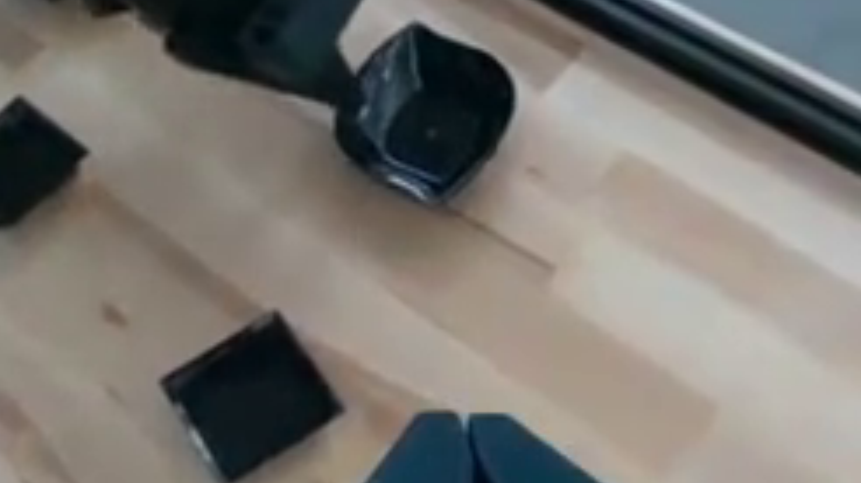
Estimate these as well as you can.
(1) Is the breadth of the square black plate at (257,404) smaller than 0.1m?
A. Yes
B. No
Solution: A
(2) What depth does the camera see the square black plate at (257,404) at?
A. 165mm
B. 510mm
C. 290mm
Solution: B
